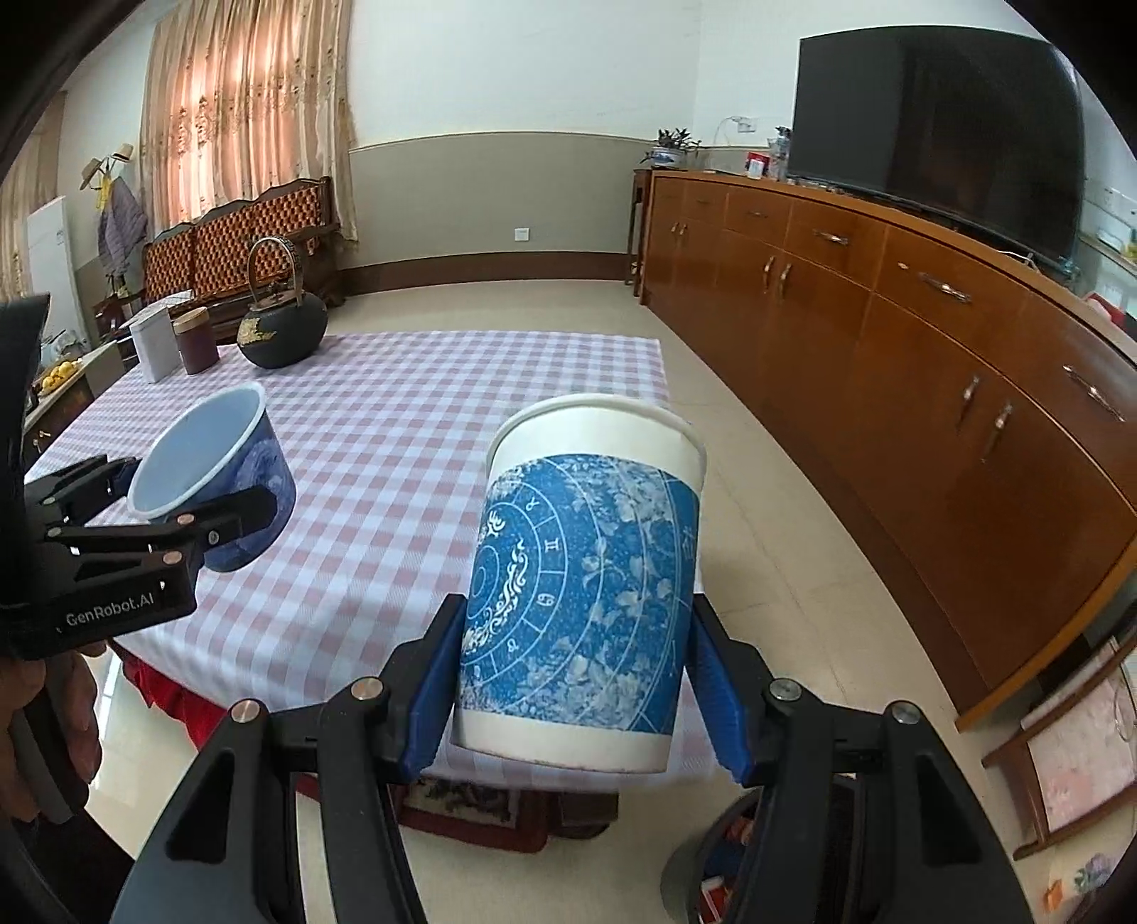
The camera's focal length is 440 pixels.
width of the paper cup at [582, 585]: 51 millimetres
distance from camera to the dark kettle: 463 millimetres
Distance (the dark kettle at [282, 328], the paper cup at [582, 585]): 593 millimetres
